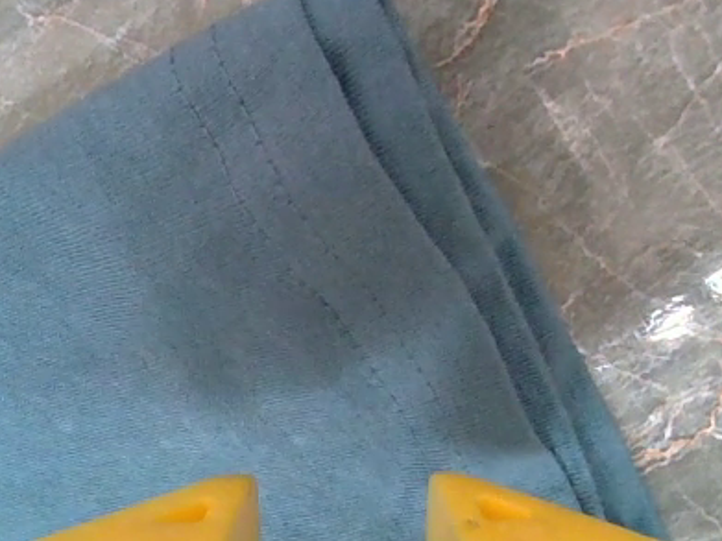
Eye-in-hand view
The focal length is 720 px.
- Please tell me the depth of point (x=377, y=82) as seen from the camera.
- around 9.2 cm
- How far away does point (x=647, y=442) sit from the point where this was shot?
- around 11.1 cm
- how far away is point (x=21, y=17) from the camera in this shot
- around 9.7 cm
- How much distance separates the camera from point (x=656, y=194)?
- around 9.8 cm
- What's the range from the camera to point (x=721, y=331)?
- around 10.4 cm
- Say the depth of point (x=183, y=2).
- around 9.4 cm
- Estimate the distance from the camera to point (x=279, y=2).
- around 9.1 cm
- Estimate the true distance between point (x=647, y=442) and point (x=279, y=2).
- around 8.3 cm
